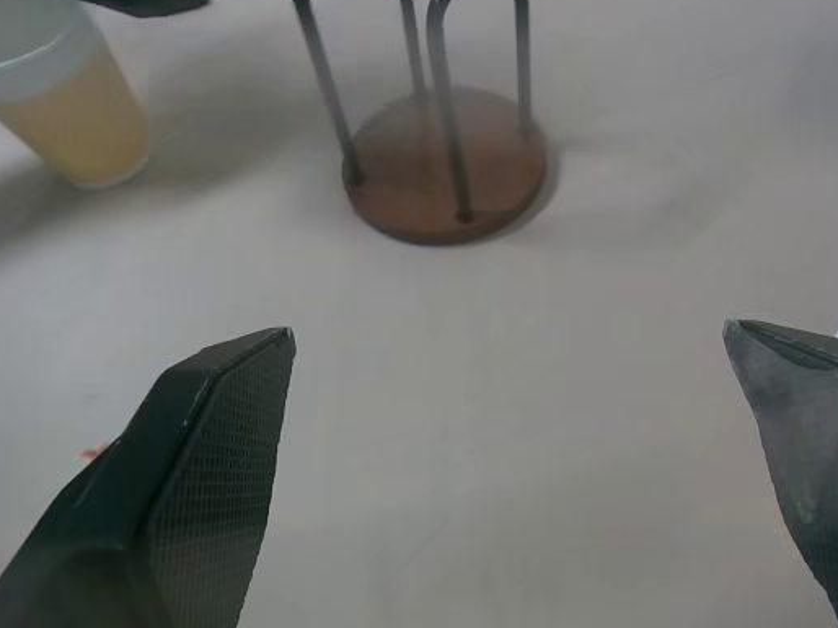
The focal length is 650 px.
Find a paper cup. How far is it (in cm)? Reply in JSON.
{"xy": [64, 75], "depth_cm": 30.1}
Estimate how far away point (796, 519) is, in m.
0.081
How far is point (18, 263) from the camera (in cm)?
33.6
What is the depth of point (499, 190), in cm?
31.8
